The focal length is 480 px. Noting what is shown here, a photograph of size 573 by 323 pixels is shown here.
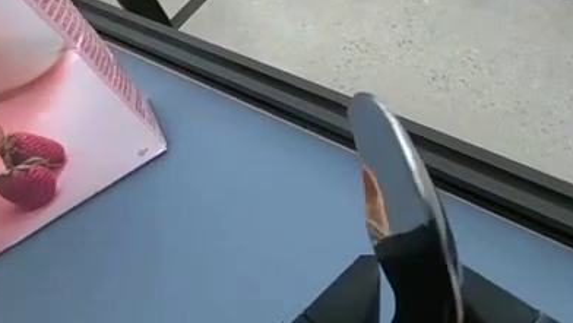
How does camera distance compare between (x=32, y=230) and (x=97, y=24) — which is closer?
(x=32, y=230)

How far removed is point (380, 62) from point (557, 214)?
47.95 inches

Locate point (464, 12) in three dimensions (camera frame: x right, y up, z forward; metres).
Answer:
(0.523, 0.439, 1.345)

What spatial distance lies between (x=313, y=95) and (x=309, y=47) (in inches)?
49.42

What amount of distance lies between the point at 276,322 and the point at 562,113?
1103 mm

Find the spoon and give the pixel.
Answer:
(408, 241)

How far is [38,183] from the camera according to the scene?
0.911ft

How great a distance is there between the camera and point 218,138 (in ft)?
0.958

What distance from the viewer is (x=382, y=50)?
1378 millimetres

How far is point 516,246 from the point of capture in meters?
0.197

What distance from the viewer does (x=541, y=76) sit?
1.141m

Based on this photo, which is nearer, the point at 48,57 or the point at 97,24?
the point at 48,57

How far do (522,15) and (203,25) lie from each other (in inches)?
41.15

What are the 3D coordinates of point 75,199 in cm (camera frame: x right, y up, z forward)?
(-12.1, -2.3, 29.4)

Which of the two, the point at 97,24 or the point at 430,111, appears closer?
the point at 97,24

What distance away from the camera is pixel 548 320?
65 millimetres

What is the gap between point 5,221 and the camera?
284mm

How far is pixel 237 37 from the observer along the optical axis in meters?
1.624
